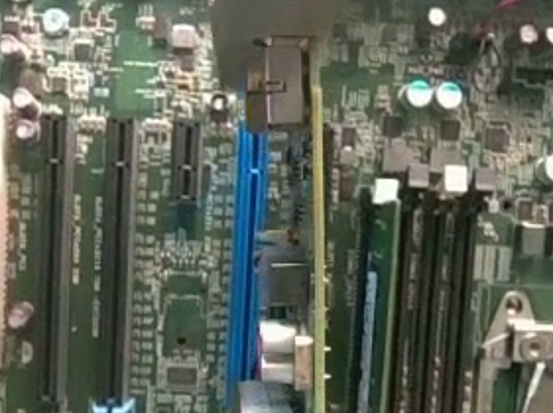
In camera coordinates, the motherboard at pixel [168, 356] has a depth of 24.6 centimeters.
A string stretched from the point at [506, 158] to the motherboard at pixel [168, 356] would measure 12.6 centimeters.
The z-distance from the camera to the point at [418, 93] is 24.4 centimeters.
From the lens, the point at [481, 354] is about 25.1 centimeters away.
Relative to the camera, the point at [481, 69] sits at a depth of 25.4 centimeters.
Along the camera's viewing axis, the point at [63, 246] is 23.9 centimeters out.
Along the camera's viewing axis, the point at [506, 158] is 25.5 centimeters out.
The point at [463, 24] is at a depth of 25.3 centimeters.
